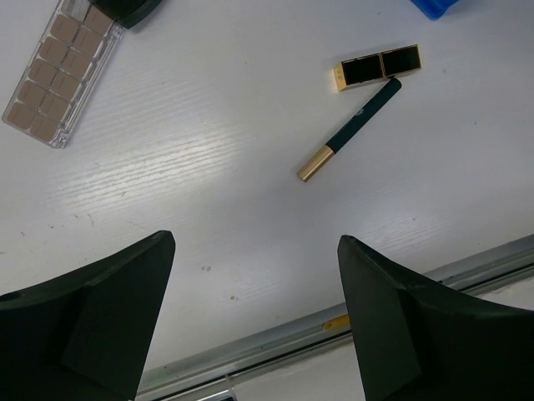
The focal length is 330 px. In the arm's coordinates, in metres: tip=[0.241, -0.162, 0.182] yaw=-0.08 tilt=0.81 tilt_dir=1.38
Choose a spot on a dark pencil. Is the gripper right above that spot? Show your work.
Dark pencil: pixel (365, 113)
Where the gripper would land: (241, 206)
Offset right in the picture ≈ 0.117 m
Offset up in the picture ≈ 0.089 m
Picture right, in the arm's axes = (cos(yaw), sin(yaw)) = (cos(-0.08), sin(-0.08)) = (0.997, -0.080)
Picture up, in the arm's axes = (-sin(yaw), cos(yaw)) = (0.080, 0.997)
Move = offset right * picture right + offset up * picture up = 0.117 * (0.997, -0.080) + 0.089 * (0.080, 0.997) = (0.124, 0.079) m
Goal = tip + move = (0.241, -0.162) + (0.124, 0.079) = (0.365, -0.083) m
Distance to move = sqrt(0.124^2 + 0.079^2) = 0.147 m
Lined up (within 0.02 m)? 0.147 >= 0.02, so no
